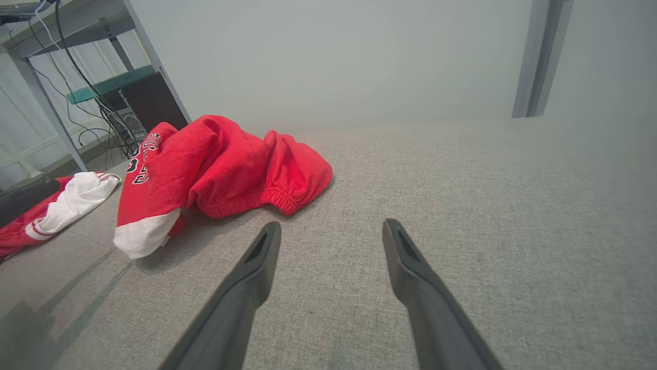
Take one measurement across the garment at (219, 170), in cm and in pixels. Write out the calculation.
Physical size ≈ 18.2 cm
Opposite edges: (120, 199), (308, 146)
Size in pixels = √((308 − 120)² + (199 − 146)²) = 195 px
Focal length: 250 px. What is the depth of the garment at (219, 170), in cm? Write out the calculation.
Distance = focal length × physical size / size in pixels = 250 × 18.2 / 195 = 23.3 cm
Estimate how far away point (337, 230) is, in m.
0.22
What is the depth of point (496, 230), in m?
0.19
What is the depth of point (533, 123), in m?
0.31
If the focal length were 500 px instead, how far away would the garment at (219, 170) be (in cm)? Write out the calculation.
Distance = focal length × physical size / size in pixels = 500 × 18.2 / 195 = 46.7 cm
